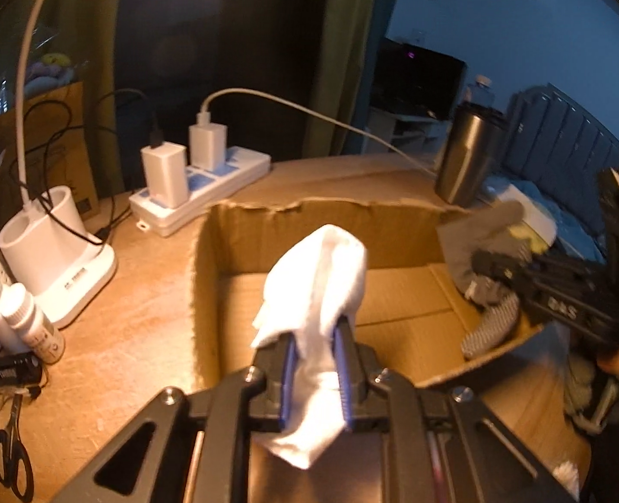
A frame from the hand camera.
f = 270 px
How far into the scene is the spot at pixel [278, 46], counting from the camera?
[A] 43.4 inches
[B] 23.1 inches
B

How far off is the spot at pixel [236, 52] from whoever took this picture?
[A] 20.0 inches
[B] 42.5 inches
A

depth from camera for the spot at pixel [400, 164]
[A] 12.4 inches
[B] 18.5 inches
B

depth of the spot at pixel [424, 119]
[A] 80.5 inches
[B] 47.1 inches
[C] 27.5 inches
B

